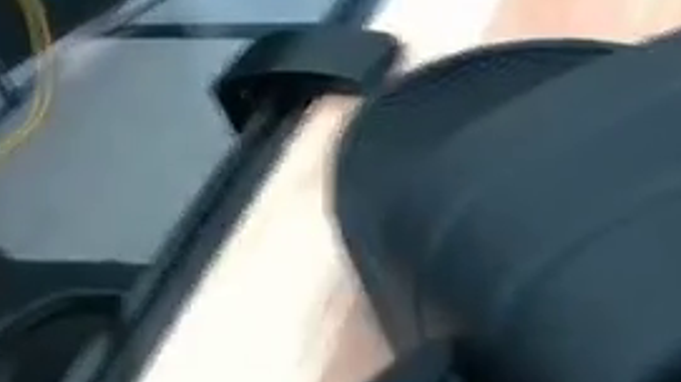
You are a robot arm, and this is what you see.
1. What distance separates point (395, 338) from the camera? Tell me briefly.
The camera is separated from point (395, 338) by 15.1 cm.
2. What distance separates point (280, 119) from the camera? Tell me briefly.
The camera is separated from point (280, 119) by 27.0 cm.
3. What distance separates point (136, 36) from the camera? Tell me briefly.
The camera is separated from point (136, 36) by 247.3 cm.
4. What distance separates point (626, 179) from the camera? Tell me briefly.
The camera is separated from point (626, 179) by 10.2 cm.
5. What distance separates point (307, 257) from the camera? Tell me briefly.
The camera is separated from point (307, 257) by 21.6 cm.
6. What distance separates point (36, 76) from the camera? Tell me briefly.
The camera is separated from point (36, 76) by 241.7 cm.
